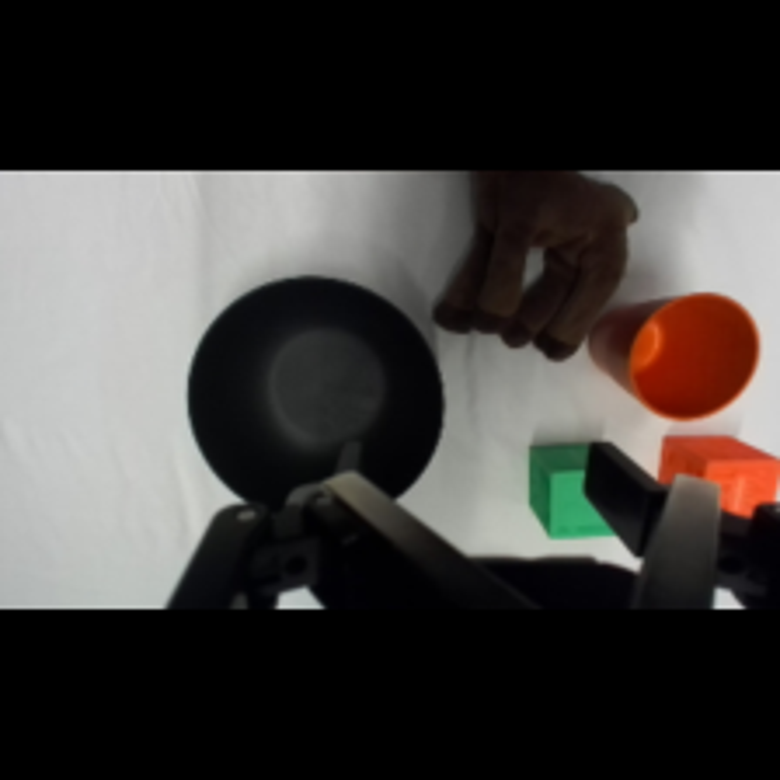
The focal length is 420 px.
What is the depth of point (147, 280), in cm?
33.2
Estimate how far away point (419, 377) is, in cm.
31.0
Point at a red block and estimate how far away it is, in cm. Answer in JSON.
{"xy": [722, 471], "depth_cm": 30.5}
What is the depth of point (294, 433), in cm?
35.7
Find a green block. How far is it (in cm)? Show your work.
Location: (562, 489)
Endpoints: (550, 448), (578, 538)
Size in pixels = √((578 - 550)² + (538 - 448)²) = 94 px
Physical size ≈ 7.0 cm
Depth = focal length × physical size / size in pixels = 420 × 7.0 / 94 = 31.3 cm
